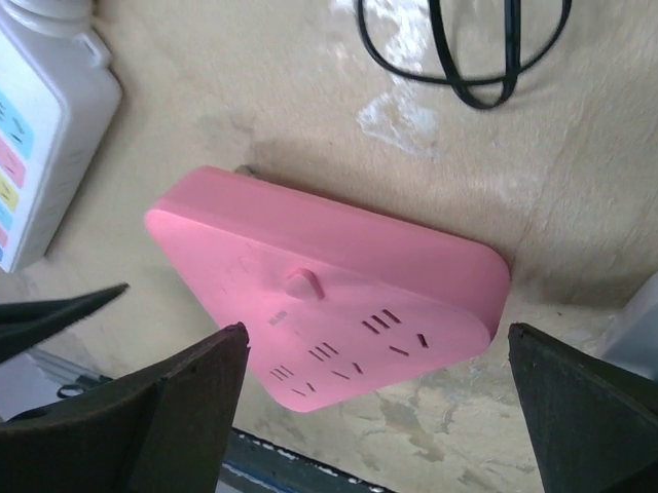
Counting pixel columns from the left edge, does the white power strip at [29, 86] sit in a higher-numbered column than the pink triangular socket block at [365, 297]?
=> no
If crop_x is updated from the pink triangular socket block at [365, 297]'s center x to the white power strip at [29, 86]'s center x, does the crop move toward the right or left?
=> left
If pixel rows were numbered from the bottom of the photo upward, which of the white power strip at [29, 86] or the pink triangular socket block at [365, 297] would sit on a lower-numbered row?
=> the pink triangular socket block
